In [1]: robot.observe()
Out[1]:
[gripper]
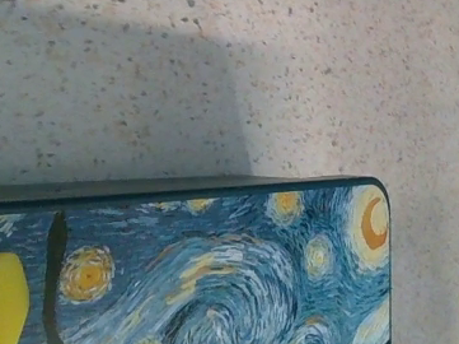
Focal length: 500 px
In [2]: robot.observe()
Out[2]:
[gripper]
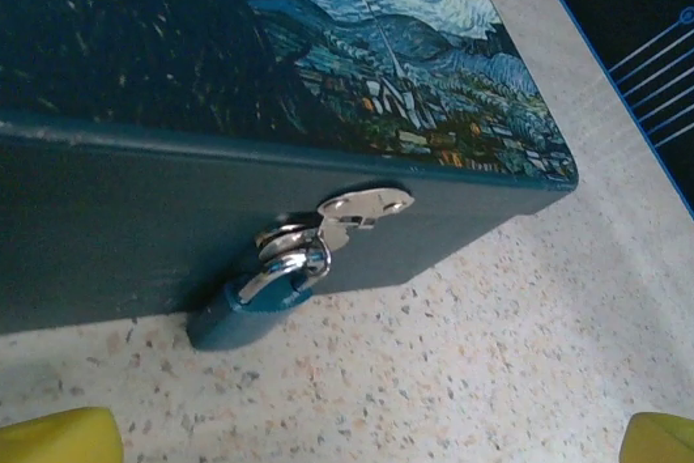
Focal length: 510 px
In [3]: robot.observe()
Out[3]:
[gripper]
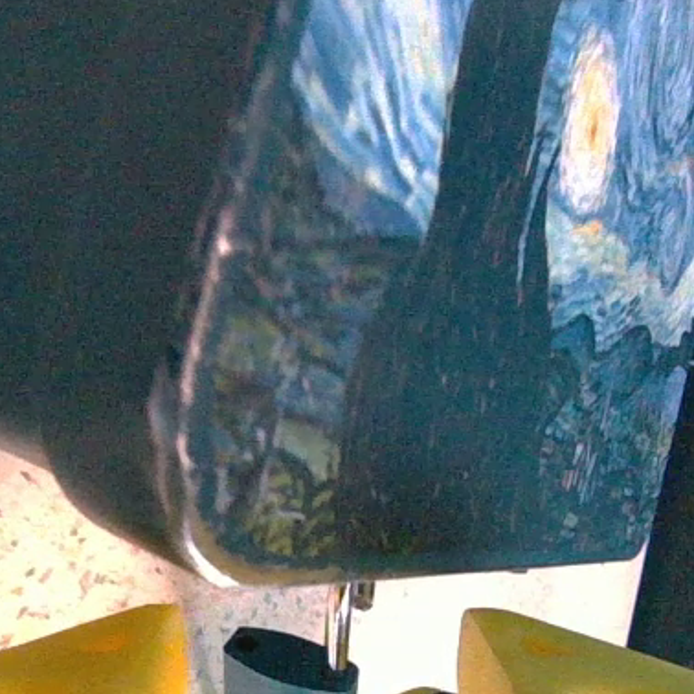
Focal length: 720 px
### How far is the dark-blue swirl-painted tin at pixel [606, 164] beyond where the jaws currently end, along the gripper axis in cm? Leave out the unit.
3.5

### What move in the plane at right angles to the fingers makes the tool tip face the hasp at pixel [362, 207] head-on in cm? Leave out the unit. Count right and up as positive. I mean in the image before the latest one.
[-0.2, +3.5]

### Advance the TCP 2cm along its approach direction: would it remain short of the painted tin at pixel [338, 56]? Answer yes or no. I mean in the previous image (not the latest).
yes

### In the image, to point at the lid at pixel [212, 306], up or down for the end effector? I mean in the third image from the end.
down

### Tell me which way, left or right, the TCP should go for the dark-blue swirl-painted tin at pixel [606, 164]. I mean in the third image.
right

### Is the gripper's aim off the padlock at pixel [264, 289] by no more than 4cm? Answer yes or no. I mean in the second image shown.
yes

